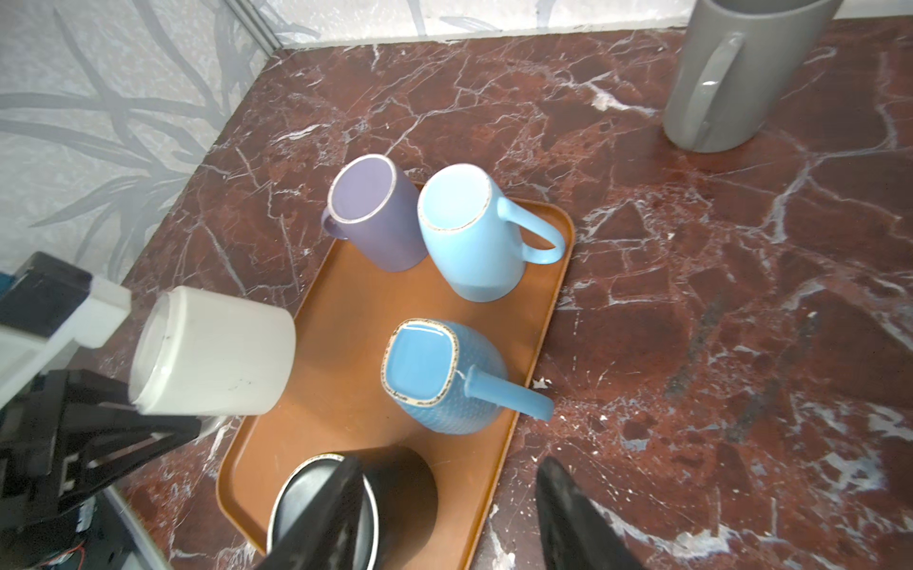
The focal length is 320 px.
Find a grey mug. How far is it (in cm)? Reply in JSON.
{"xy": [749, 40], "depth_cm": 20.8}
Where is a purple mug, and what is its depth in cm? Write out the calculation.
Position in the image: (369, 216)
Edge pixels: (358, 249), (407, 177)
Size in the image = √((407 − 358)² + (249 − 177)²) = 87 px
True size ≈ 8.0 cm
Depth = focal length × true size ÷ size in the image = 320 × 8.0 ÷ 87 = 29.4 cm
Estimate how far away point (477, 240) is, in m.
0.236
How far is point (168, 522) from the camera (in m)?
0.354
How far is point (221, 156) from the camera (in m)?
0.593
